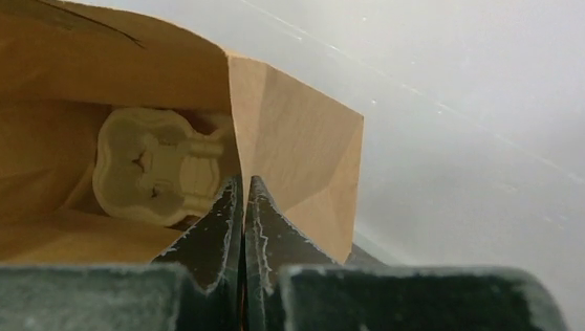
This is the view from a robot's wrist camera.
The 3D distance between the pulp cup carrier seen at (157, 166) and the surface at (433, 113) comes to 0.337 meters.
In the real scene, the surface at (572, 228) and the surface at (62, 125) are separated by 0.506 meters, point to point.
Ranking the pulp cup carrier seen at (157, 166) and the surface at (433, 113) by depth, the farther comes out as the surface at (433, 113).
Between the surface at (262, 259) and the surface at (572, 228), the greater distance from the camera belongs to the surface at (572, 228).
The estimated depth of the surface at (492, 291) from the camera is 0.035 meters.
